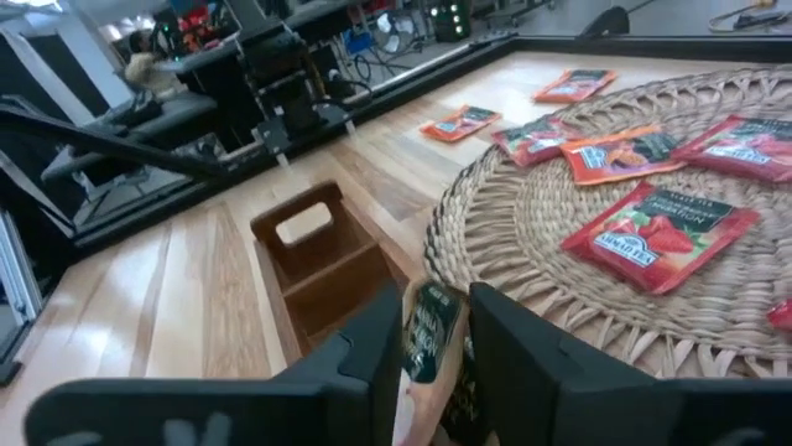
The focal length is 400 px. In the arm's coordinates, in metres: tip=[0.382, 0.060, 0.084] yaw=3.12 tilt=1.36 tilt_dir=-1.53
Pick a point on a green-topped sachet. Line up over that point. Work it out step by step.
Green-topped sachet: pixel (427, 328)
Spot straight below the gripper: (459, 362)
Gap right in the picture ≈ -0.008 m
Gap up in the picture ≈ 0.014 m
Picture right, in the arm's axes = (cos(yaw), sin(yaw)) = (cos(3.12), sin(3.12)) = (-1.000, 0.022)
Picture up, in the arm's axes = (-sin(yaw), cos(yaw)) = (-0.022, -1.000)
Move = gap right * picture right + gap up * picture up = -0.008 * (-1.000, 0.022) + 0.014 * (-0.022, -1.000) = (0.008, -0.014) m
Goal = tip + move = (0.382, 0.060) + (0.008, -0.014) = (0.390, 0.046) m
Length of the move = sqrt(0.008^2 + (-0.014)^2) = 0.016 m
Lined up before moving (within 0.02 m)? 0.016 < 0.02, so yes
